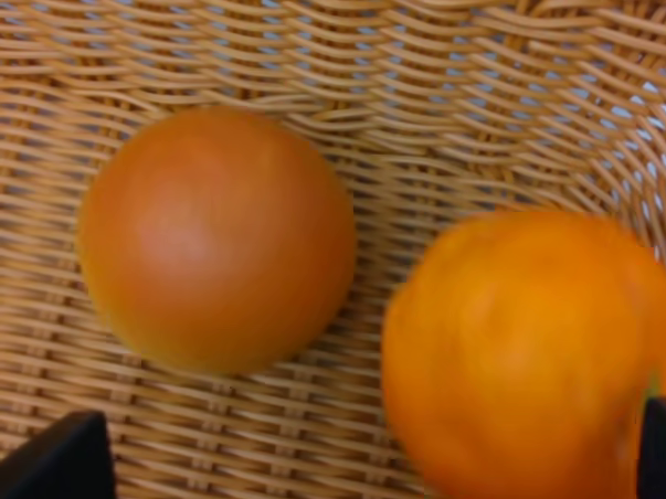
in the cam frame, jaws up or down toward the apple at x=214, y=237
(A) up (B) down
(A) up
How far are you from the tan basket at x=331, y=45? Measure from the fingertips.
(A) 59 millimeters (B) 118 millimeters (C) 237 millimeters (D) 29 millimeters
(B) 118 millimeters
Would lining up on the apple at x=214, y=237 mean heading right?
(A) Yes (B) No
(B) No
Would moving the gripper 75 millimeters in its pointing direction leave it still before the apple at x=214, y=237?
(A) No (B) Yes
(A) No
